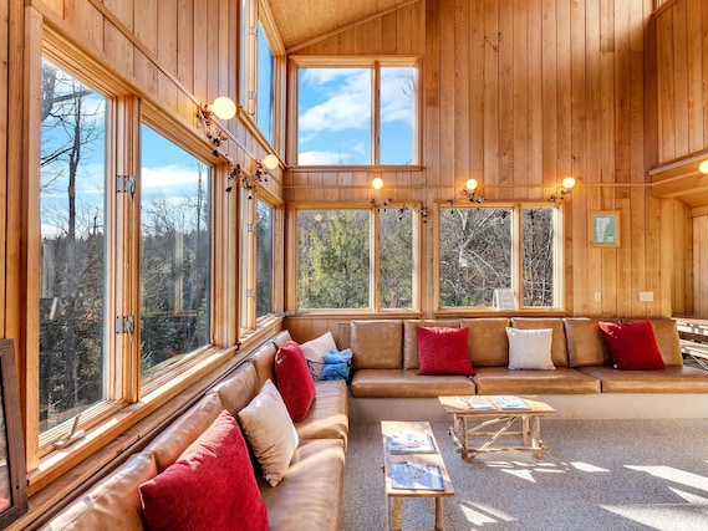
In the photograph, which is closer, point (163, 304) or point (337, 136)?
point (163, 304)

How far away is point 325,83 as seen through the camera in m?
4.87

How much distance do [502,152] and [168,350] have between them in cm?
418

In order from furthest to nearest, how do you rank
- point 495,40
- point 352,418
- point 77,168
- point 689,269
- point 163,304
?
1. point 689,269
2. point 495,40
3. point 352,418
4. point 163,304
5. point 77,168

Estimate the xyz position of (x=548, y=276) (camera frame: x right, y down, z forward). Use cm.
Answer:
(239, 14, 480)

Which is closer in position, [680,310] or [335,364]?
[335,364]

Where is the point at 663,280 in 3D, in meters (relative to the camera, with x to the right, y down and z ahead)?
(3.74, 0.18, 4.66)

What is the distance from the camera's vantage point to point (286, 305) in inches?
189

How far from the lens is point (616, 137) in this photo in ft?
15.4

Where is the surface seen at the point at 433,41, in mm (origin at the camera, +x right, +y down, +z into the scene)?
(963, -2700, 4738)

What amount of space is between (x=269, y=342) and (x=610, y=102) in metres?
4.83

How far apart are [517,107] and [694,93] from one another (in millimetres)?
1777

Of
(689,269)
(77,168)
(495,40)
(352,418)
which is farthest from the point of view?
(689,269)

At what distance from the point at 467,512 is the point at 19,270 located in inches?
96.2

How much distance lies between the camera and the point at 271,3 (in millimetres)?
4019

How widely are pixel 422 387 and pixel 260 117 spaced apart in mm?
2986

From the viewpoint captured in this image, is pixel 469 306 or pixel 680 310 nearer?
pixel 469 306

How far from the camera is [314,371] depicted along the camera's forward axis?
149 inches

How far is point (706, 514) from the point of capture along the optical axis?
223 cm

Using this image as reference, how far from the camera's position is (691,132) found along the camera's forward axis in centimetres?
416

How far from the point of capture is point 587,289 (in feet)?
15.4

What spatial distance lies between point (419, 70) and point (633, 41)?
8.65 ft

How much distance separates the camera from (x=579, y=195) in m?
4.71
